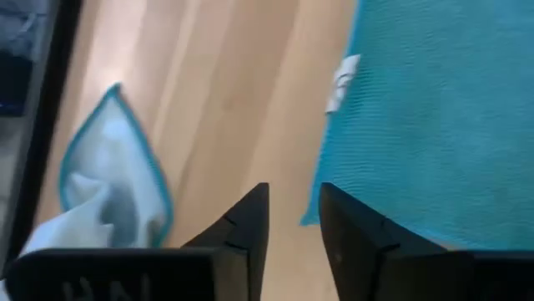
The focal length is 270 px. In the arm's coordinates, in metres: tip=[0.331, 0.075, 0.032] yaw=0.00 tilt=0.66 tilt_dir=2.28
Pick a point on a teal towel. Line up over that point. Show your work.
Teal towel: pixel (427, 153)
Spot straight below the gripper: (322, 197)
Error right in the picture ≈ 0.051 m
Error up in the picture ≈ 0.020 m
Picture right, in the arm's axes = (cos(yaw), sin(yaw)) = (cos(0.00), sin(0.00)) = (1.000, 0.000)
Picture up, in the arm's axes = (-sin(yaw), cos(yaw)) = (0.000, 1.000)
Move = error right × picture right + error up × picture up = 0.051 × (1.000, 0.000) + 0.020 × (0.000, 1.000) = (0.051, 0.020) m
Target = tip + move = (0.331, 0.075) + (0.051, 0.020) = (0.382, 0.095) m
Distance to move = √(0.051² + 0.020²) = 0.055 m
Lined up already (within 0.02 m)? 0.055 ≥ 0.02, so no
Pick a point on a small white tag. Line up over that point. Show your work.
Small white tag: pixel (345, 72)
Spot straight below the gripper: (322, 197)
Error right in the picture ≈ 0.016 m
Error up in the picture ≈ 0.066 m
Picture right, in the arm's axes = (cos(yaw), sin(yaw)) = (cos(0.00), sin(0.00)) = (1.000, 0.000)
Picture up, in the arm's axes = (-sin(yaw), cos(yaw)) = (0.000, 1.000)
Move = error right × picture right + error up × picture up = 0.016 × (1.000, 0.000) + 0.066 × (0.000, 1.000) = (0.016, 0.066) m
Target = tip + move = (0.331, 0.075) + (0.016, 0.066) = (0.347, 0.141) m
Distance to move = √(0.016² + 0.066²) = 0.068 m
Lined up already (within 0.02 m)? 0.068 ≥ 0.02, so no
